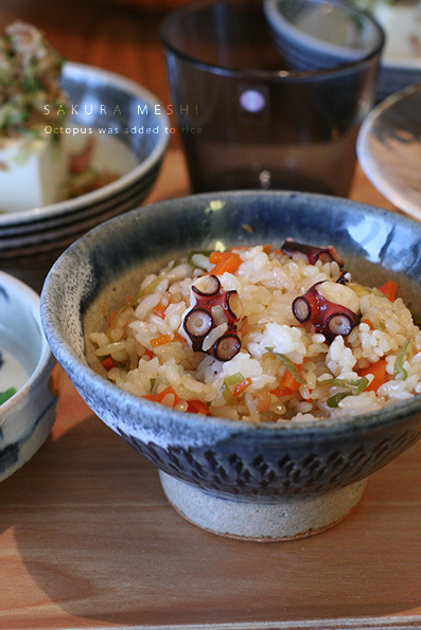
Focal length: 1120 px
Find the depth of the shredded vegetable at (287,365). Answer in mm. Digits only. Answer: 316
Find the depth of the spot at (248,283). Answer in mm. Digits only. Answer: 346
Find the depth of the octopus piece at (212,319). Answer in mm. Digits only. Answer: 322
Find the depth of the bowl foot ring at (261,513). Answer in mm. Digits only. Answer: 329
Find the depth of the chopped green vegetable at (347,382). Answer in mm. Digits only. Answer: 317
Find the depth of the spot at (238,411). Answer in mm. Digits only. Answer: 314
